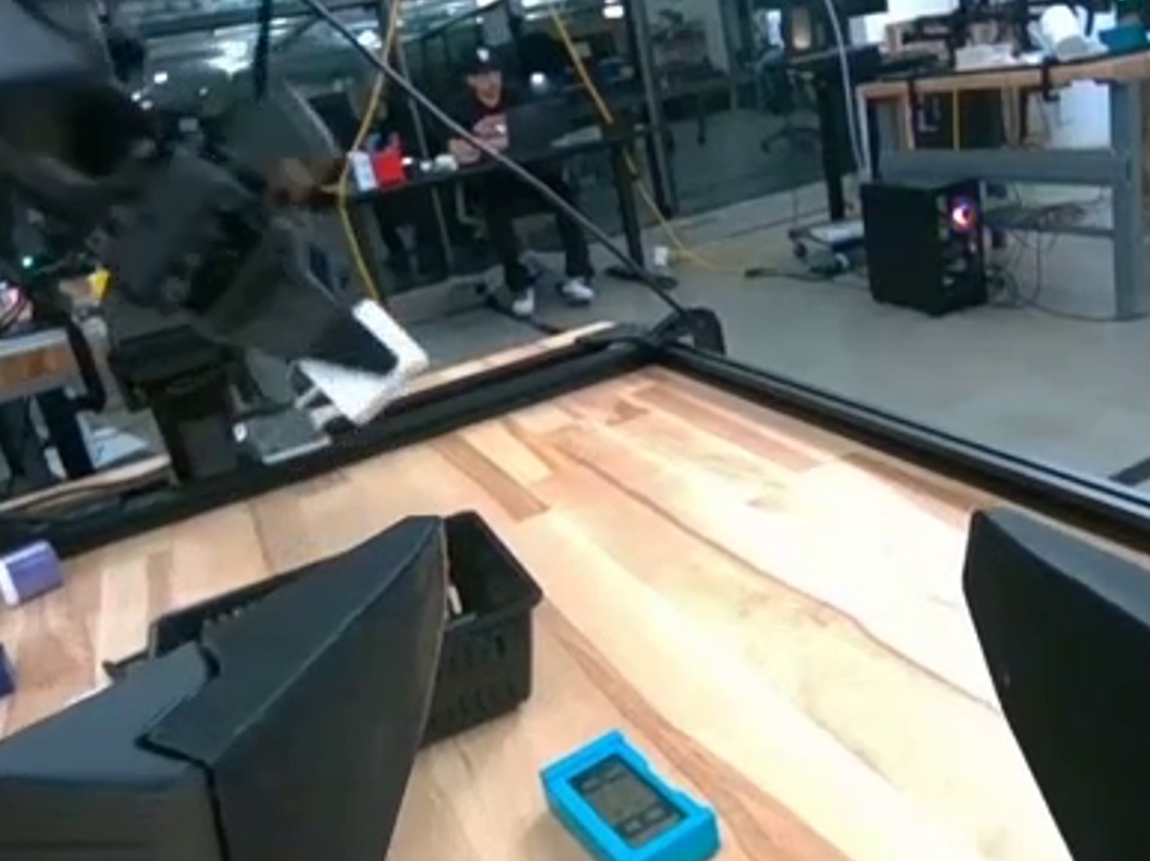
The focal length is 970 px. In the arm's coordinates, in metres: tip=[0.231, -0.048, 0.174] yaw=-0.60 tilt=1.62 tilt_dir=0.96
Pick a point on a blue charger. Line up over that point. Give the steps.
Blue charger: at (639, 823)
Spot straight below the gripper: below the picture
Gap right in the picture: about -0.050 m
Gap up in the picture: about 0.167 m
Picture right, in the arm's axes = (cos(yaw), sin(yaw)) = (cos(-0.60), sin(-0.60)) = (0.825, -0.565)
Picture up, in the arm's axes = (-sin(yaw), cos(yaw)) = (0.565, 0.825)
Move = gap right * picture right + gap up * picture up = -0.050 * (0.825, -0.565) + 0.167 * (0.565, 0.825) = (0.053, 0.166) m
Goal = tip + move = (0.231, -0.048) + (0.053, 0.166) = (0.284, 0.118) m
Distance to move = sqrt(0.053^2 + 0.166^2) = 0.174 m
Lined up to begin with (within 0.02 m)? 0.174 >= 0.02, so no
